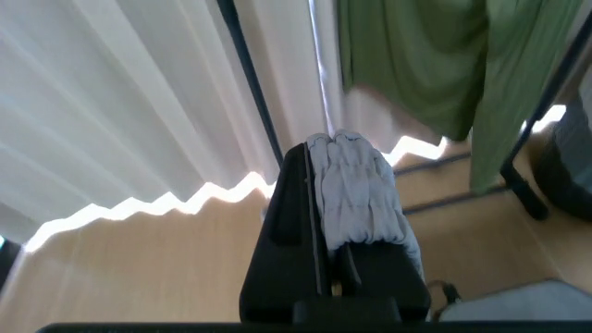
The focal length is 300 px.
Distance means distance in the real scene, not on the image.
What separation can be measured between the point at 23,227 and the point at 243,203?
94.6 centimetres

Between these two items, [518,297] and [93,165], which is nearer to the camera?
[518,297]

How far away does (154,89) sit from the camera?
0.803m

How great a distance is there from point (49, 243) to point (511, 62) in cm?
173.6

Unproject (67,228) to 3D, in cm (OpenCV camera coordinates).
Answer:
(-101.0, 27.5, 133.9)

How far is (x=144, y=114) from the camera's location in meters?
0.875

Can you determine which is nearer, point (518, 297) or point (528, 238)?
point (518, 297)

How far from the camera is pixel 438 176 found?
42.70 inches

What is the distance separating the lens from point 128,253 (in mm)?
1215

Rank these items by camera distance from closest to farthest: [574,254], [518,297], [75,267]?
1. [518,297]
2. [574,254]
3. [75,267]

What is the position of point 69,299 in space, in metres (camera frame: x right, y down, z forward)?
(-0.866, 0.511, 1.161)

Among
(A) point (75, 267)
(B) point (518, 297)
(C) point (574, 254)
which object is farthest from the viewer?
(A) point (75, 267)

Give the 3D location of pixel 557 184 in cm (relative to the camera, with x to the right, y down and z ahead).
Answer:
(80.1, 5.2, 91.0)

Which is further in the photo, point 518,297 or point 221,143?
point 221,143

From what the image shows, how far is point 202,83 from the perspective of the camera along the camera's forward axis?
0.800m

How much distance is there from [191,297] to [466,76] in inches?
41.76

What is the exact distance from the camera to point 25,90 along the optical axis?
76.1 centimetres

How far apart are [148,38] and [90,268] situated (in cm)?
100.8

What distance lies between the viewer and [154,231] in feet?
4.084

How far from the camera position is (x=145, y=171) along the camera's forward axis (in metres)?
1.078

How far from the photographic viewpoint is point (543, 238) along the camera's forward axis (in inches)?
35.55

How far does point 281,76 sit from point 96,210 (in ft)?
3.276

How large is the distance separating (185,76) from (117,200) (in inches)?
27.97
